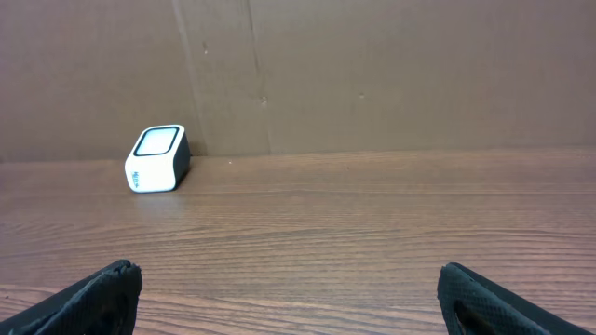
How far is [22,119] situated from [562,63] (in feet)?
3.751

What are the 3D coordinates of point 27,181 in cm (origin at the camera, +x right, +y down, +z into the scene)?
(-59.0, 3.5, 65.9)

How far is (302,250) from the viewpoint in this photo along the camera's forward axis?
374mm

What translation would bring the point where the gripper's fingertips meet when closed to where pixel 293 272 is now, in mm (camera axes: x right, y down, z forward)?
(-2, 86, 248)

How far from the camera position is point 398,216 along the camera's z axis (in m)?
0.418

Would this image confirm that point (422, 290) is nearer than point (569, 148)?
Yes

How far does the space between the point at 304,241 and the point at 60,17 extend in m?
0.668

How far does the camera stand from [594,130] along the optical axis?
538 millimetres

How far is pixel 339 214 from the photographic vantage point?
43.6 cm

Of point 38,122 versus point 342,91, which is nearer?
point 342,91

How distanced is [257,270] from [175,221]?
7.07 inches

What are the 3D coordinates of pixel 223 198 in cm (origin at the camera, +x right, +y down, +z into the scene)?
(-12.1, 5.5, 50.7)

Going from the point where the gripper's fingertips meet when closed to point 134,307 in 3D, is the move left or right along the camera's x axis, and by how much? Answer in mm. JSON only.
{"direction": "left", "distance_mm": 49}

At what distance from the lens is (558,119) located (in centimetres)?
54.1

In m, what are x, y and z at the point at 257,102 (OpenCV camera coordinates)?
(-0.077, -0.129, 0.618)

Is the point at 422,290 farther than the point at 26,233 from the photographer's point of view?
No

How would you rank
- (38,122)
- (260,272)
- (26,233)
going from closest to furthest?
(260,272) < (26,233) < (38,122)

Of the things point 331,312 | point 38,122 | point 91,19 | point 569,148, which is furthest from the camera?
point 38,122

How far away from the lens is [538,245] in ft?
1.122

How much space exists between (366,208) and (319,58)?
0.970ft

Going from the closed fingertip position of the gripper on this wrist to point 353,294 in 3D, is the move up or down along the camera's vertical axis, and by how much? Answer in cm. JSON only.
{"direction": "down", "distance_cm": 9.6}

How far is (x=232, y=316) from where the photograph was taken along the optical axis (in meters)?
0.297

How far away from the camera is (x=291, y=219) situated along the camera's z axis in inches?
17.24

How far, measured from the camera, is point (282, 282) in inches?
13.05

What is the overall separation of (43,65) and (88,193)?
0.329m

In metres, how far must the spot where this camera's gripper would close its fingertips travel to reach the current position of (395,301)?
0.243

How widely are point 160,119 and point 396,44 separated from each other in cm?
51.0
